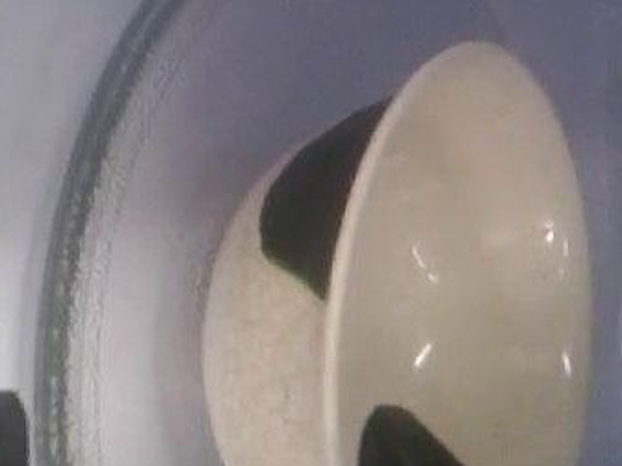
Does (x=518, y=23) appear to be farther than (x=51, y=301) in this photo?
Yes

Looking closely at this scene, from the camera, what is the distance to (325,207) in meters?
0.18

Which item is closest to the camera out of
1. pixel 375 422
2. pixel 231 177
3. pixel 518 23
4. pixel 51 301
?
pixel 375 422

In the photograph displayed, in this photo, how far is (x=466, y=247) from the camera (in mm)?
244

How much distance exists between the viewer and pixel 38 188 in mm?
178

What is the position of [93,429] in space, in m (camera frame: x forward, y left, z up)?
(0.189, 0.046, -0.042)

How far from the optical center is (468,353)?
0.25 meters

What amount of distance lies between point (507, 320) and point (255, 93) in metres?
0.09

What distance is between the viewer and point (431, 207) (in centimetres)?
23.5

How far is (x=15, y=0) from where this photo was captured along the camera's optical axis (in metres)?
0.18

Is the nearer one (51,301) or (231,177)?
(51,301)

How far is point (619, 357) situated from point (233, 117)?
24.7cm

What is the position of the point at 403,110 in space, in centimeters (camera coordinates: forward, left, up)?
(18.5, -1.8, 2.4)

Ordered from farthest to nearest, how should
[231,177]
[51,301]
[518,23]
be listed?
[518,23] → [231,177] → [51,301]

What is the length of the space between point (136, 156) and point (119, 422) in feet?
0.19

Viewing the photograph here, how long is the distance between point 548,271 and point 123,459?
123 mm

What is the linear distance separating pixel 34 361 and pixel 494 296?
127 millimetres

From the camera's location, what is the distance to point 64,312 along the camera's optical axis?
18.2cm

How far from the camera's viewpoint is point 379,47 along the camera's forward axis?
0.29 metres

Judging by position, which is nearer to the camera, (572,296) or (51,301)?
(51,301)

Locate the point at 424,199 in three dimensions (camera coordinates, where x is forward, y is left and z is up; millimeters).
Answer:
(233, -28, 8)

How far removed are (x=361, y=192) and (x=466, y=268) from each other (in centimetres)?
8.7

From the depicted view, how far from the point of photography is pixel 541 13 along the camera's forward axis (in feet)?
1.24
